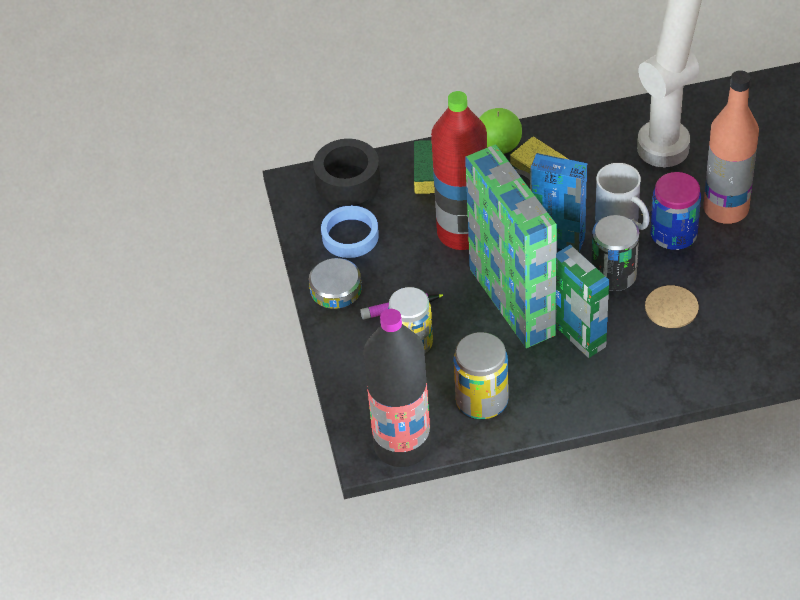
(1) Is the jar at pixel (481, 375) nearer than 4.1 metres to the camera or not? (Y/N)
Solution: Y.
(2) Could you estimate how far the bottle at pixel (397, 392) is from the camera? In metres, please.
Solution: 2.85 metres.
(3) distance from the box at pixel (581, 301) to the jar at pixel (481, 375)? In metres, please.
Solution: 0.20 metres.
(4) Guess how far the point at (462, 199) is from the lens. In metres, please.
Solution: 3.17 metres.
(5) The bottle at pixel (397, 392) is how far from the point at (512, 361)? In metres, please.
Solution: 0.32 metres.
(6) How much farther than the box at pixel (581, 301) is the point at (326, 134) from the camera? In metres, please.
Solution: 1.33 metres.
